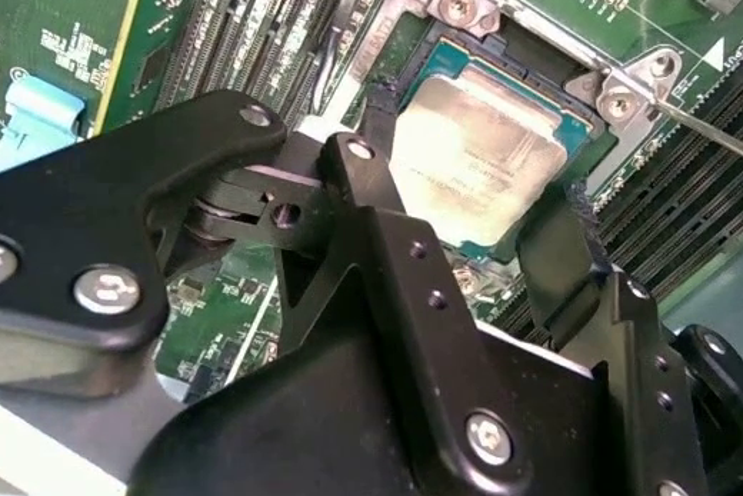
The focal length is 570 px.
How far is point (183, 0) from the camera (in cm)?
12.4
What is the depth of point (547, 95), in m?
0.14
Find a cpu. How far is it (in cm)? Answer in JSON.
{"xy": [473, 142], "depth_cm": 14.3}
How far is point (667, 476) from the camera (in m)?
0.07
